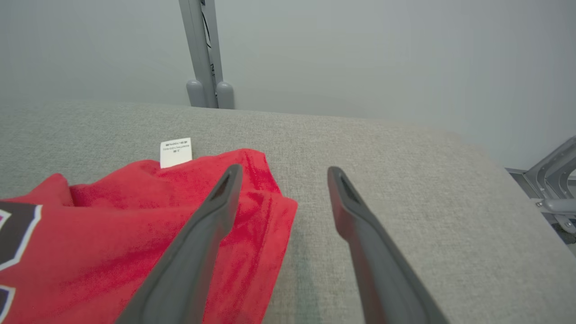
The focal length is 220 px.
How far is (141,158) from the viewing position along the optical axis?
200 mm

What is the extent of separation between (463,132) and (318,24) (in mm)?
509

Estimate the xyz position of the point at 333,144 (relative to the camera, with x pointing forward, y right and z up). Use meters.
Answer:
(0.248, 0.054, 0.017)

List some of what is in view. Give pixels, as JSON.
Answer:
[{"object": "garment", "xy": [112, 233]}, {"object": "metal frame leg", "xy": [553, 180]}]

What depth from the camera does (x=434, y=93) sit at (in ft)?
1.72

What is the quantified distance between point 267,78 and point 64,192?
425mm

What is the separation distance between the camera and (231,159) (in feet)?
0.63

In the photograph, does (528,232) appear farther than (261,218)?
Yes

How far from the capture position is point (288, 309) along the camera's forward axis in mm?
132

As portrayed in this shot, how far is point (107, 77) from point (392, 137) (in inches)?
24.01

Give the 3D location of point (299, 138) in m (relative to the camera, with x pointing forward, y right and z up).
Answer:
(0.248, 0.016, 0.024)

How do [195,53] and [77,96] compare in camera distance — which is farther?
[77,96]

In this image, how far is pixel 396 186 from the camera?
0.21m

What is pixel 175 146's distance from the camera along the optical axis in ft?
0.68

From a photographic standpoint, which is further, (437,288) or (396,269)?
(437,288)

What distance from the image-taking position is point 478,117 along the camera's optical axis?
22.43 inches

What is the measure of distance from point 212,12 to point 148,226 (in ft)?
1.36

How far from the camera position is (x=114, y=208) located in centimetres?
15.9
